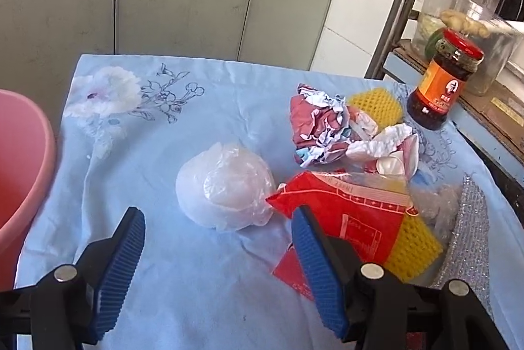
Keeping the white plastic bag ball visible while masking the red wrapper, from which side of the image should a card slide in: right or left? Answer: right
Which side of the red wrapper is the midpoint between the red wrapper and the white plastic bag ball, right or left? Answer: left
